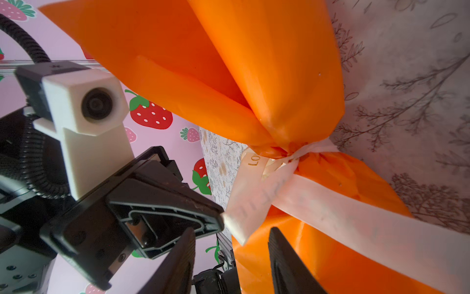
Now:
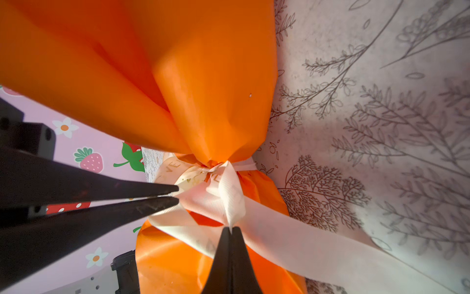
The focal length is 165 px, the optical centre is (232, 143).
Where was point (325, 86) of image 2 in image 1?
[414, 102]
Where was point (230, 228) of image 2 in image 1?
moved
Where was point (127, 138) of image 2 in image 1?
moved
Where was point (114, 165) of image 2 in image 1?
hidden
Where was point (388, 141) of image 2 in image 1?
out of view
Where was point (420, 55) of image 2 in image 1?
out of view
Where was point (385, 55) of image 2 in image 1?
out of view
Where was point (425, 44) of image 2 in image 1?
out of view
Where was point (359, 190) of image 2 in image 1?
out of view
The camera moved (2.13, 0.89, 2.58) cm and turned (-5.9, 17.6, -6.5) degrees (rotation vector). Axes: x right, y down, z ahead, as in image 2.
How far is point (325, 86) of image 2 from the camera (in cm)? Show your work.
Same point in image 1: (414, 102)
Lens distortion: small
With the camera's turn undone = (414, 102) rotated by (5.9, -17.6, 6.5) degrees = (334, 109)
Disparity in y = 109 - 86 = 23 px
Pixels from centre = 109 - 143 = -34 px
Depth = (focal length × move down - pixels from centre × move ahead) / disparity = (165 × 0.89 - (-34) × 2.58) / 23 = (146.85 - (-87.72)) / 23 = 234.57 / 23 = 10.2 cm
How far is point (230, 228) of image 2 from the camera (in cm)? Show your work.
Same point in image 1: it moved, so can't triangulate
Depth by eye ≈ 9.0 cm
